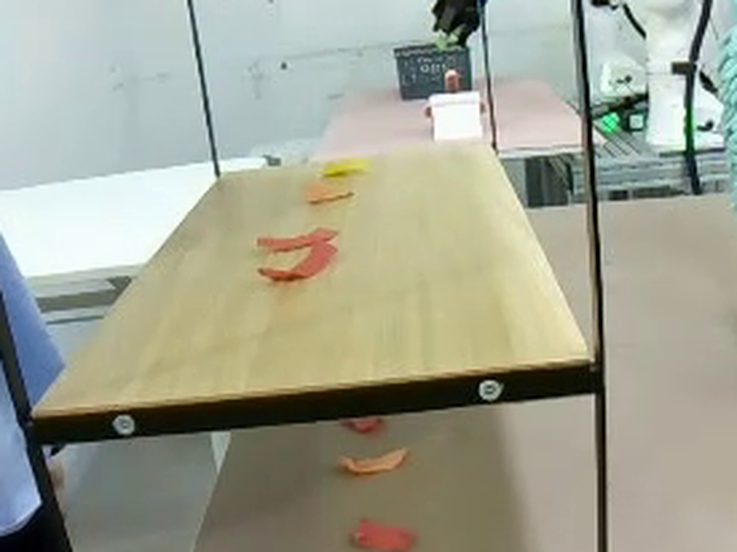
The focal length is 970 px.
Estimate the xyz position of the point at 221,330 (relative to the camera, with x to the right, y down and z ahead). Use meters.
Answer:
(-0.059, 0.022, 0.386)

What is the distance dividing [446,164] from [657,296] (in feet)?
0.93

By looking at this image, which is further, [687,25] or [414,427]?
[687,25]

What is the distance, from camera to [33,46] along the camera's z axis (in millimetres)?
2821

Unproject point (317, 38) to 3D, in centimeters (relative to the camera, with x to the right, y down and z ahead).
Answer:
(-18.6, -89.6, 359.6)

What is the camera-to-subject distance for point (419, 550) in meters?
0.50

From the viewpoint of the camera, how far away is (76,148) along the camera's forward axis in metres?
3.09

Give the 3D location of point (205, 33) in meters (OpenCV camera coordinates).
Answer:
(-0.611, -0.924, 3.578)

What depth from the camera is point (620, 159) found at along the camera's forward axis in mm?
2068

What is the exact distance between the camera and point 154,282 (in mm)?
461

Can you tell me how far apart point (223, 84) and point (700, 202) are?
2.81 metres

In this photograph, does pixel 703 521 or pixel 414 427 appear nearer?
pixel 703 521

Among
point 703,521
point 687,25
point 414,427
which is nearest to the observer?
point 703,521

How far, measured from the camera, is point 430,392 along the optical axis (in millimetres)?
324

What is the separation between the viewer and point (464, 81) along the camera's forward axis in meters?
2.48

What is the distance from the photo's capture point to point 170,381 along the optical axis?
0.34 m

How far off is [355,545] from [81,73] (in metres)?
2.98

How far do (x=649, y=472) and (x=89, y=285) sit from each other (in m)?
0.79

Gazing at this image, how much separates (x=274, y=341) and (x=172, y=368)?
4.1cm

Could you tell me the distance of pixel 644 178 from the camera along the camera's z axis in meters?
2.00

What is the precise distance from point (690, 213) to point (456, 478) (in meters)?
0.58

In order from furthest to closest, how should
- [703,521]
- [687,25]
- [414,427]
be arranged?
[687,25] > [414,427] > [703,521]
